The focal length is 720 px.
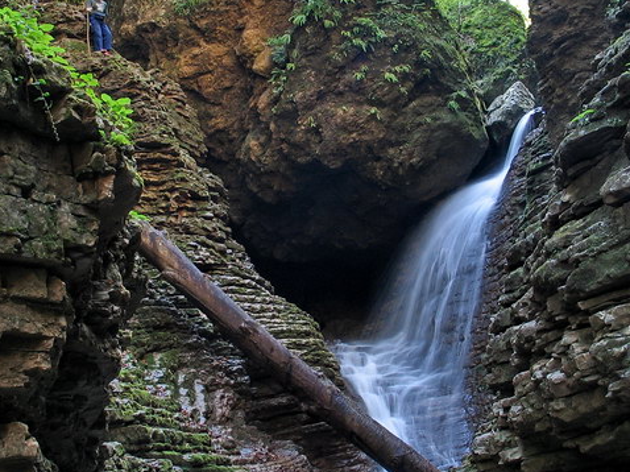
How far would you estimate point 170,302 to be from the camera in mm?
14896

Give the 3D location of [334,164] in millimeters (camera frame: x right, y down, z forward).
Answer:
(515, -1945, 19368)

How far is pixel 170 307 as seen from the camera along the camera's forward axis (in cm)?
1478

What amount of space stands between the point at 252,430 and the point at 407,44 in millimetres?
11126

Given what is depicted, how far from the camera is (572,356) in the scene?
570cm

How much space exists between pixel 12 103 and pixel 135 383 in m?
8.43

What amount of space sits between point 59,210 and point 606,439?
4.40 metres

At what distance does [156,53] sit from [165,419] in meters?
11.8

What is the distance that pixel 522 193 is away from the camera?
1828 centimetres

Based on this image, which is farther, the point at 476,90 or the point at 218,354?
the point at 476,90

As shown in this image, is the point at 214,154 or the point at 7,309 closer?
the point at 7,309

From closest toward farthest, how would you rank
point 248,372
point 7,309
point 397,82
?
point 7,309, point 248,372, point 397,82

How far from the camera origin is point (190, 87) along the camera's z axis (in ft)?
65.7

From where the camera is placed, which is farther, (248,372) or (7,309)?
(248,372)

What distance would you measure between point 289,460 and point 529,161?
10080 millimetres

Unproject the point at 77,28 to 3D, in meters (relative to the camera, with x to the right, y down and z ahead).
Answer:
(-6.39, -5.57, 19.17)

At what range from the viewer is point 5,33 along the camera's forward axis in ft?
17.0

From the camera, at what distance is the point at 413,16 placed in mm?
19569

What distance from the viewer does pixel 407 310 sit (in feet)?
67.1

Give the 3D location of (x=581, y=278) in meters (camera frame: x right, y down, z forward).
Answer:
(2.22, 0.36, 5.97)

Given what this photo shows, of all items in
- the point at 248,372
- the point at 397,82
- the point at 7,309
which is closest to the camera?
the point at 7,309

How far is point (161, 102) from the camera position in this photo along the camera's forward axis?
18.6 m

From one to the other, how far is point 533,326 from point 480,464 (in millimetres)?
1431
